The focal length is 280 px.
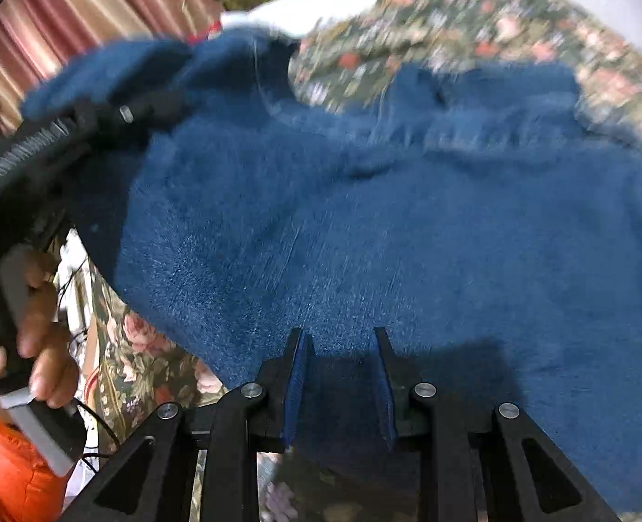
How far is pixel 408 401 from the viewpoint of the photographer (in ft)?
0.234

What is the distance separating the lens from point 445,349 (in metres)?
0.112

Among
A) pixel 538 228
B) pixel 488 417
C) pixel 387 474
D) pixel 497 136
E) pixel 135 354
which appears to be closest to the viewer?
pixel 488 417

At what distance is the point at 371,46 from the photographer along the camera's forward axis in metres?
0.268

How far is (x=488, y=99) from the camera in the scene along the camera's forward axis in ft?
0.511

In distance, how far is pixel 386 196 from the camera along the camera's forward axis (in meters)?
0.152

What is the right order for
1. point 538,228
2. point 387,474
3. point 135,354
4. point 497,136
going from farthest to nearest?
point 135,354 > point 497,136 > point 538,228 > point 387,474

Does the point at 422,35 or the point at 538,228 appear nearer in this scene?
the point at 538,228

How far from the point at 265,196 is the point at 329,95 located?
0.645 feet

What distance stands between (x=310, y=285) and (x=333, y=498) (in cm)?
11.8

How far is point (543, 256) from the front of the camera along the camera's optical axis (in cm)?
12.3

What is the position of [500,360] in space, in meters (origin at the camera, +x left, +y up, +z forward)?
(-0.081, -0.046, 0.105)

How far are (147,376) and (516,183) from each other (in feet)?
1.216

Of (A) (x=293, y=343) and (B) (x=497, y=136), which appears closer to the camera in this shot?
(A) (x=293, y=343)

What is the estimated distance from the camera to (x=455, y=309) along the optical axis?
0.395 ft

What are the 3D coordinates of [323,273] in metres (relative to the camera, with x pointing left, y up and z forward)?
(-0.001, -0.006, 0.135)

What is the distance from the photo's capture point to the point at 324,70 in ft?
0.931

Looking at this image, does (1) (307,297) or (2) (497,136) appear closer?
(1) (307,297)

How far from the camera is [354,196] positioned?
154 millimetres

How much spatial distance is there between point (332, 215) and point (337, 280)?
3.7cm

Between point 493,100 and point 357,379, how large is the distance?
0.204 m

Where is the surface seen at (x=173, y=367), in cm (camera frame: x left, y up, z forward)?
(14.8, -10.5, 24.1)

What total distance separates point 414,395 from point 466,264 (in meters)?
0.084
